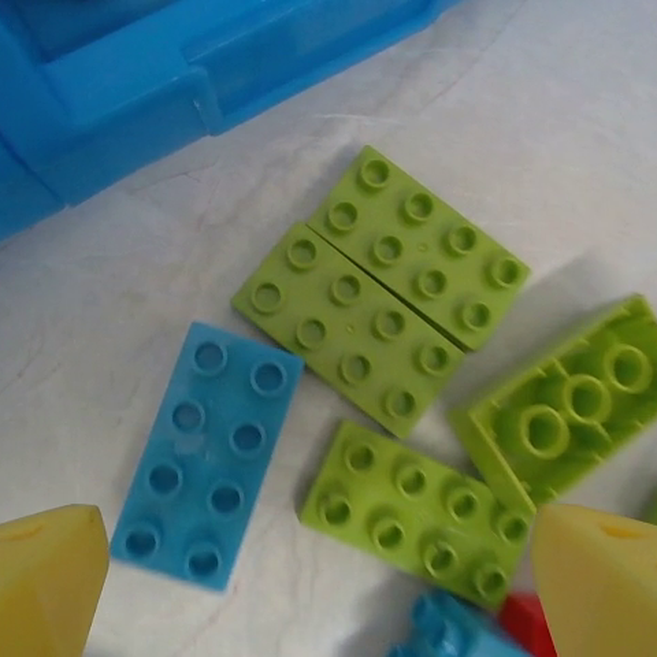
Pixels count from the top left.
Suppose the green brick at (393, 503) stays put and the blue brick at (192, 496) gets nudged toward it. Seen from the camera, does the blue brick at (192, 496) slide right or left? right
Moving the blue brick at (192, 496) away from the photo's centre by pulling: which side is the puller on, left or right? left
